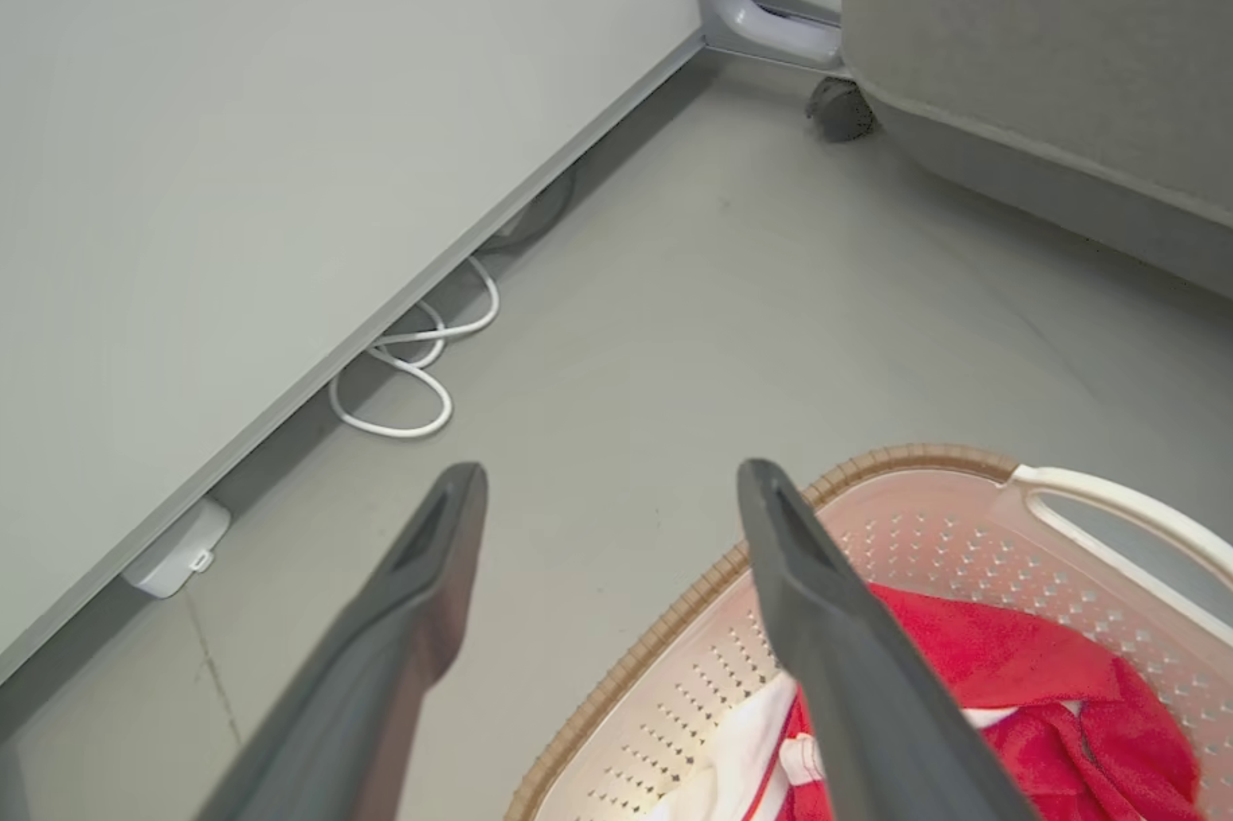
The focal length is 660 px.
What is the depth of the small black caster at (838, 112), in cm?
65.0
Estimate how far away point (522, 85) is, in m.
0.56
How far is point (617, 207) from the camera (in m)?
0.68
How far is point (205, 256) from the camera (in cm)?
46.0
